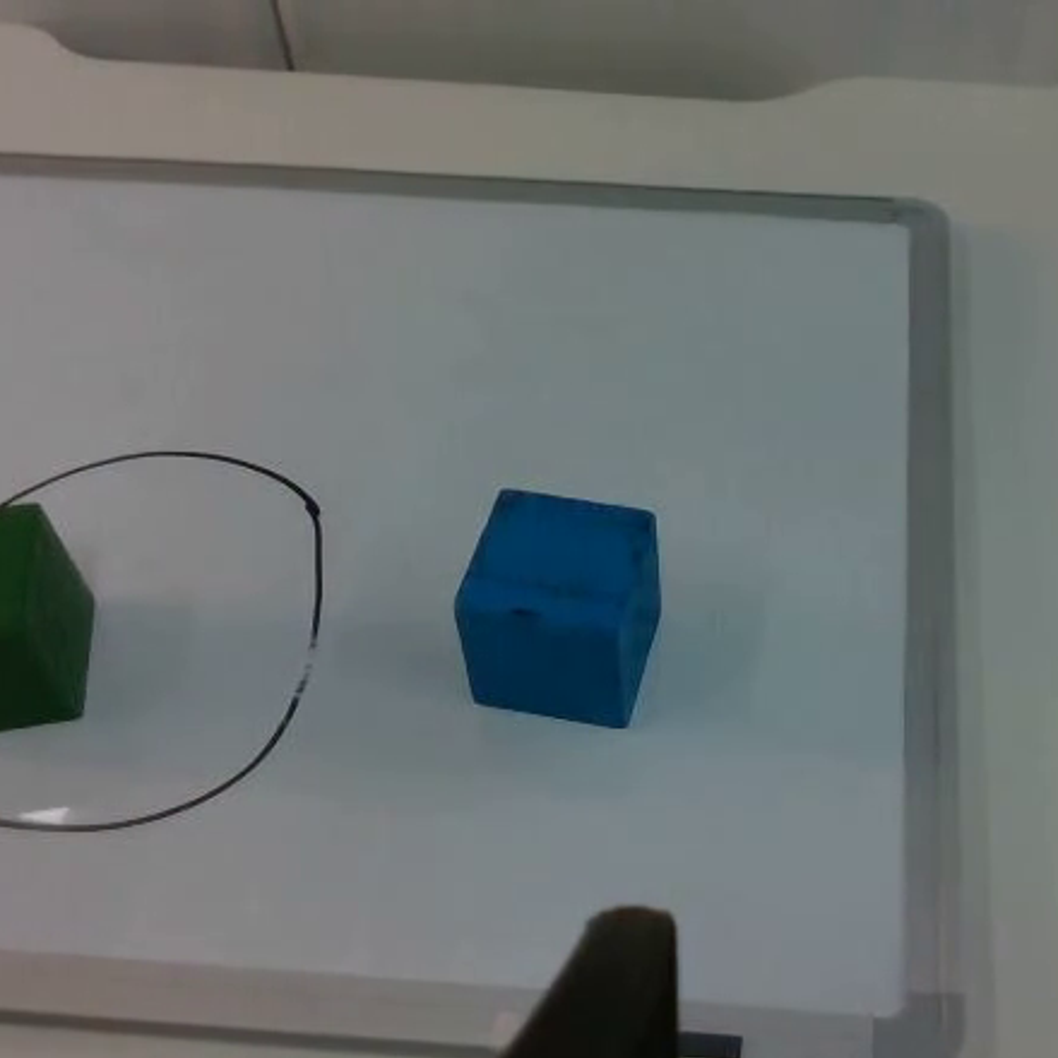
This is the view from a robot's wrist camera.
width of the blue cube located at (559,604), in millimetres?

64 mm

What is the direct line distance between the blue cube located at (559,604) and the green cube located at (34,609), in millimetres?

154 mm

